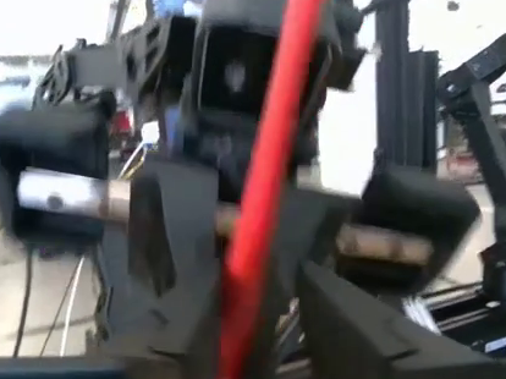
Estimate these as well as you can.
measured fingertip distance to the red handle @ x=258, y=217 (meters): 0.02
